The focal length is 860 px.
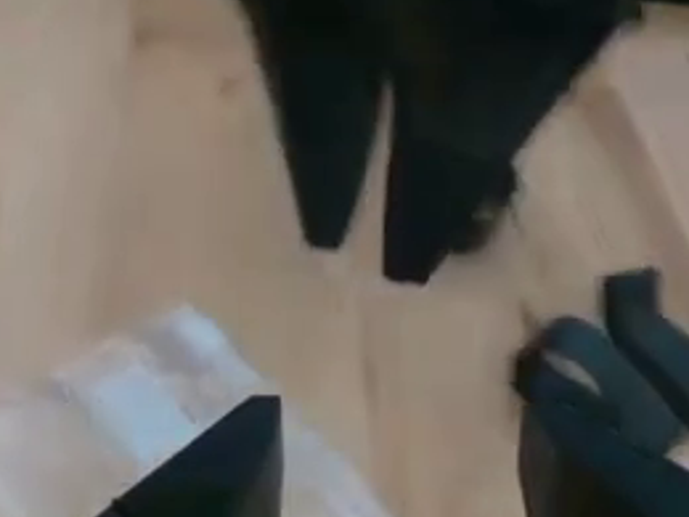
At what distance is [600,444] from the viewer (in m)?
0.091

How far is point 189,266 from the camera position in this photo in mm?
292

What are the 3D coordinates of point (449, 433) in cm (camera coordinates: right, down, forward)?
(3.1, 5.3, 25.8)

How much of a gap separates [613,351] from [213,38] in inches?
8.99

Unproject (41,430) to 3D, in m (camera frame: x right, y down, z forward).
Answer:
(-0.086, 0.049, 0.239)

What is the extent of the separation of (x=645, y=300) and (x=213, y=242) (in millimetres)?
148

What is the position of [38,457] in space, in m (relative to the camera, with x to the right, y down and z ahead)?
(-0.085, 0.055, 0.233)

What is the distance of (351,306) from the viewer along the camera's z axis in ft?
0.949

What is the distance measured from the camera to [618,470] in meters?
0.083

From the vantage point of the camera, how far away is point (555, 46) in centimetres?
20.0

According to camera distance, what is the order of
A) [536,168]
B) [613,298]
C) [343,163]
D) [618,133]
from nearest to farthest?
[343,163], [613,298], [536,168], [618,133]

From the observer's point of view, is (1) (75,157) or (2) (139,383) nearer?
(2) (139,383)

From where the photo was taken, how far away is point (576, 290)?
31.0 cm

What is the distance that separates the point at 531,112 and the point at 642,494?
0.144 m

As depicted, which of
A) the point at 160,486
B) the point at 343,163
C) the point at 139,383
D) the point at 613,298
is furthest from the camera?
the point at 613,298

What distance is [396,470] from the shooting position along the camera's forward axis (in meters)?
0.246

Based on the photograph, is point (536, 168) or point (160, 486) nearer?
point (160, 486)

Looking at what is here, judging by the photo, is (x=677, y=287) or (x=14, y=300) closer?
(x=14, y=300)

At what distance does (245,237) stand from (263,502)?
22.2 centimetres

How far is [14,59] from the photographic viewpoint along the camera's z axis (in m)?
0.359

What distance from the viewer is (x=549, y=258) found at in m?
0.320

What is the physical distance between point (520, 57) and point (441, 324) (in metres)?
0.112
